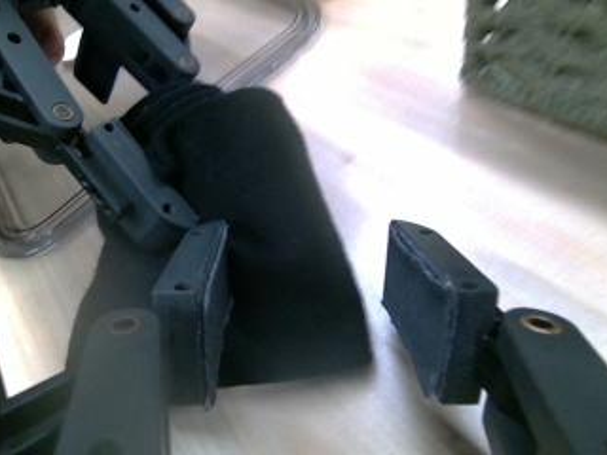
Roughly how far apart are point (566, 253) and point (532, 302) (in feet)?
0.060

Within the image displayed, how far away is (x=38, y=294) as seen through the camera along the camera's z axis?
0.529ft

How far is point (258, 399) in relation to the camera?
0.118 metres

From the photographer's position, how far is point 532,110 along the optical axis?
14.8 centimetres

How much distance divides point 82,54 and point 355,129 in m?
0.112

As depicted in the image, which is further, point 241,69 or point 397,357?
point 241,69

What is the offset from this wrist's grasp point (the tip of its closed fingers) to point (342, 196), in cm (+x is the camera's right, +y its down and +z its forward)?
(1.4, -1.7, 3.8)

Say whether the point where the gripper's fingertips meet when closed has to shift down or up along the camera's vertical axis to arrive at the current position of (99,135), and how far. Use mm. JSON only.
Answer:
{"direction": "up", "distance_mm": 30}

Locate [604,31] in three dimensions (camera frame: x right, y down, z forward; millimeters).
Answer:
(79, -52, 114)

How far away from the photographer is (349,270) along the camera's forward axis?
105 mm

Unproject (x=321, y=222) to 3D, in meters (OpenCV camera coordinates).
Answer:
(0.005, -0.001, 0.113)

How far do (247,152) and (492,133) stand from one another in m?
0.089

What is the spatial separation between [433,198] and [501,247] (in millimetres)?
26

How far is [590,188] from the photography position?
128 mm

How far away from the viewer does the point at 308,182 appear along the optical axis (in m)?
0.115

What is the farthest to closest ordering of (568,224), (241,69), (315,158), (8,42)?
(241,69), (315,158), (568,224), (8,42)

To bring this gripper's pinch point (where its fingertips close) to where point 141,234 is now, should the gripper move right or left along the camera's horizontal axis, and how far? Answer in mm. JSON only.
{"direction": "left", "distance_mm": 39}

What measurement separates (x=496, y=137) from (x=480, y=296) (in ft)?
0.317

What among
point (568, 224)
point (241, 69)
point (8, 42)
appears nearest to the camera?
point (8, 42)

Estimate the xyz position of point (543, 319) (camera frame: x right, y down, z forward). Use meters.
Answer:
(0.038, 0.015, 0.069)

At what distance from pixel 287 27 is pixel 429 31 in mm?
74

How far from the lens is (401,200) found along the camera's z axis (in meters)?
0.143

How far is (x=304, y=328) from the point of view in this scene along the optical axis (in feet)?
0.360

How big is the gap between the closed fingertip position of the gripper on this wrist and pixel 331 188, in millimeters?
47

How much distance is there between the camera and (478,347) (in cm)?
7.2

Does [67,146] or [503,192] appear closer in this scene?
[67,146]
